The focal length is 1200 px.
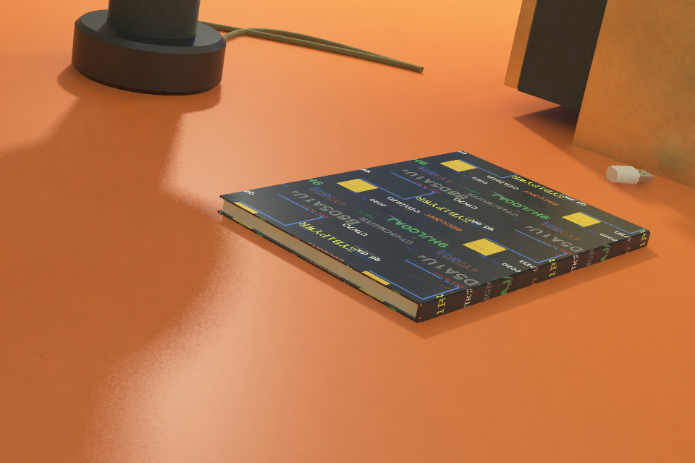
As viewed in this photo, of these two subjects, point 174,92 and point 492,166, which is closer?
point 492,166

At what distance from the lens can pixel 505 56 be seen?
44.48 inches

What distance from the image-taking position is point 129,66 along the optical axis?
2.662 feet

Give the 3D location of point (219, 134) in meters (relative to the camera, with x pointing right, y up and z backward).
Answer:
(-0.082, 0.062, -0.768)

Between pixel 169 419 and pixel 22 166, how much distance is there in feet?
0.862

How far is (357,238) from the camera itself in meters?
0.616

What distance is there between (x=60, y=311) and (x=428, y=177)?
0.933ft

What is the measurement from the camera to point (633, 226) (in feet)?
2.318

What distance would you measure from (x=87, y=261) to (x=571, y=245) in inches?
10.39

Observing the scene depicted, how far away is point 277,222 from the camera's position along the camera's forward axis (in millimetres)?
618

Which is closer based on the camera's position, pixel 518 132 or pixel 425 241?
pixel 425 241

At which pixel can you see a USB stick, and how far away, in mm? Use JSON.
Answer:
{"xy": [627, 175], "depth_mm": 808}

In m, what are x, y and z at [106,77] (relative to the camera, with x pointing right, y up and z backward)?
(-0.165, 0.105, -0.818)

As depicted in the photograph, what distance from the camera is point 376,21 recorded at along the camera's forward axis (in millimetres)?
1179

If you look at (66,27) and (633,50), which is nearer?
(633,50)

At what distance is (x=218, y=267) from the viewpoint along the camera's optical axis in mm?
578

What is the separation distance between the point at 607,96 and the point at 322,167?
0.240 metres

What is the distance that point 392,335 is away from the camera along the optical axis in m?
0.541
